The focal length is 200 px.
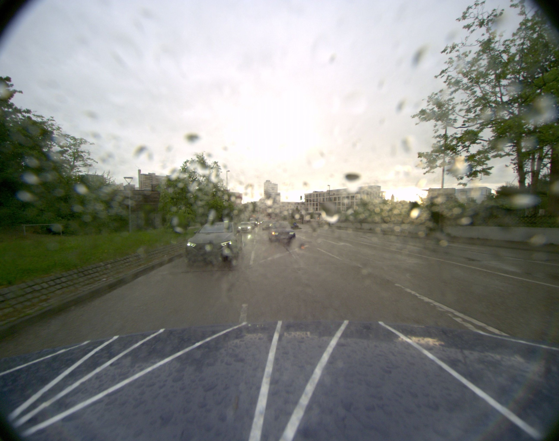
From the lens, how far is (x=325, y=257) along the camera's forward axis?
831 cm

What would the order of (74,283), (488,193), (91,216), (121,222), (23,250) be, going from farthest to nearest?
1. (488,193)
2. (121,222)
3. (91,216)
4. (23,250)
5. (74,283)

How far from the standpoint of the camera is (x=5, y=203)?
510 inches

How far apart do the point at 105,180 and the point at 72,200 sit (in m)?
8.95

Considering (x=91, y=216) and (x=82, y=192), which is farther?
(x=82, y=192)

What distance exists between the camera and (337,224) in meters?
43.0

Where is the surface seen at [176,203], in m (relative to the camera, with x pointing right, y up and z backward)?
(-20.80, 3.86, -39.30)

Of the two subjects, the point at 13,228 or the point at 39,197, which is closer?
the point at 13,228

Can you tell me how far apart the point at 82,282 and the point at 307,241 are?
37.3 ft

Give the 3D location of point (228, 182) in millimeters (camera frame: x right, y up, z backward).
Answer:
(-9172, 6987, -34207)

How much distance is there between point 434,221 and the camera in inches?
685

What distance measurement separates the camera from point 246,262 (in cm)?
790

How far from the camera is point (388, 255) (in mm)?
8528

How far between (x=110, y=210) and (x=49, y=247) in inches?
734

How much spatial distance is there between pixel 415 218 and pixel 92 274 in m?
23.9

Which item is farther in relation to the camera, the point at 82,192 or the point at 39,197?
the point at 82,192

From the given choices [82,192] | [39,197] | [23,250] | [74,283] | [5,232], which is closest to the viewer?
[74,283]

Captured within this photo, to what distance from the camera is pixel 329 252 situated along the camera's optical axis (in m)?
9.61

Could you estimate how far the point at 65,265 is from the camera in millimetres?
4780

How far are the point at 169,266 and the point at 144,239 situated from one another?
3547 mm

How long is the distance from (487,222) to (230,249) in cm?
1725

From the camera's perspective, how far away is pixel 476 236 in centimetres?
1414

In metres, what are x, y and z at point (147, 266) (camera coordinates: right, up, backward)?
(-4.65, -1.52, -6.88)
